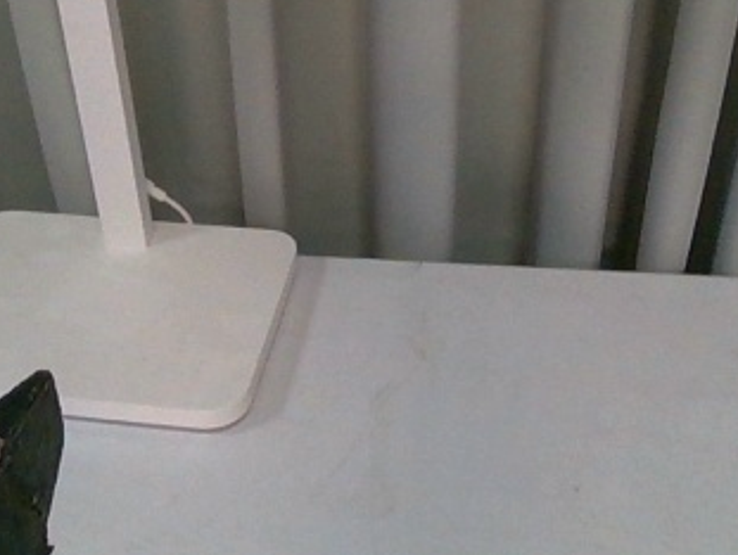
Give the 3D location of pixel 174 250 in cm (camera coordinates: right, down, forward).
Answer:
(-11.8, -1.7, 57.4)

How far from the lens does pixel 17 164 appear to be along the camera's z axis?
0.636m

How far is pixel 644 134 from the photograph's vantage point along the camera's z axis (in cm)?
57.2

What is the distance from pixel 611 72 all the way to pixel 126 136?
269 millimetres

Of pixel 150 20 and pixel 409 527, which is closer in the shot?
pixel 409 527

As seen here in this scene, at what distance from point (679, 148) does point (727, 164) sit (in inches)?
1.82

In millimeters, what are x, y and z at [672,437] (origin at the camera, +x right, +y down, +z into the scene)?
(145, 76, 464)

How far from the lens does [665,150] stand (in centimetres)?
54.7

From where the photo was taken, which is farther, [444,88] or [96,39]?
[444,88]

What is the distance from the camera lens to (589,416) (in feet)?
1.559

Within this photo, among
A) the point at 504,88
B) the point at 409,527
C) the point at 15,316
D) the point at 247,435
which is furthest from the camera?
the point at 504,88

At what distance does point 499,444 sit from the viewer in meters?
0.458

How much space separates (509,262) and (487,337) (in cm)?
12.2

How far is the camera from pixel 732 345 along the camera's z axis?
52.5 cm

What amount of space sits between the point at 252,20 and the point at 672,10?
0.240m

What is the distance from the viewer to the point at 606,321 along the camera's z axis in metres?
0.542

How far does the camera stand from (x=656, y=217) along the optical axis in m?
0.572

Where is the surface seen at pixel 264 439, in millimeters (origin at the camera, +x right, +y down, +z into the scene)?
(-50, 77, 460)

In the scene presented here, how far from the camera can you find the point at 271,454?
1.486 ft

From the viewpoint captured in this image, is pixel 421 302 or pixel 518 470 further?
pixel 421 302

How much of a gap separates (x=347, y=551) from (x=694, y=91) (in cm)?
30.9

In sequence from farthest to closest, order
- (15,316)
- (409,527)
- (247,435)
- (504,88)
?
(504,88) > (15,316) > (247,435) > (409,527)

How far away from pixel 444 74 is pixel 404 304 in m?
0.136
